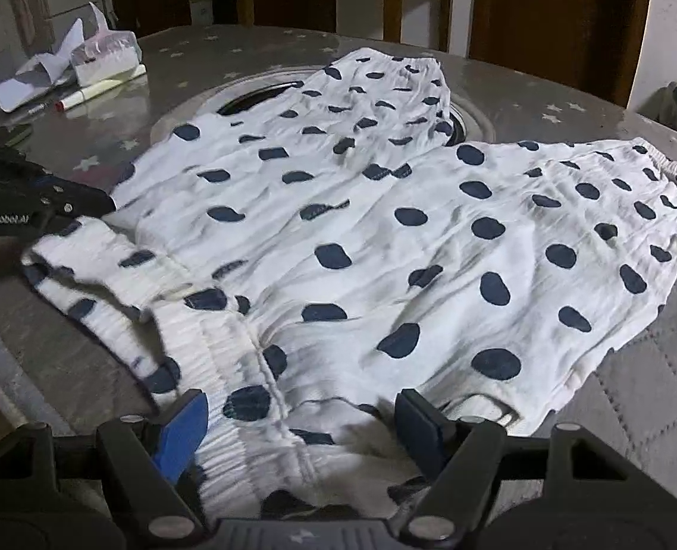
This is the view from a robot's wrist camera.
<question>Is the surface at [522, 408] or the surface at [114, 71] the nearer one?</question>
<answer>The surface at [522, 408].</answer>
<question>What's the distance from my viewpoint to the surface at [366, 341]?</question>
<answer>7.7 inches.</answer>
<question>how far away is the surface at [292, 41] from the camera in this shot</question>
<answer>25.2 inches.</answer>
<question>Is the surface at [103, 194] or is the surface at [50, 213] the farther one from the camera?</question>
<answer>The surface at [103, 194].</answer>
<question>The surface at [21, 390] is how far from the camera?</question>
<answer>6.6 inches.</answer>
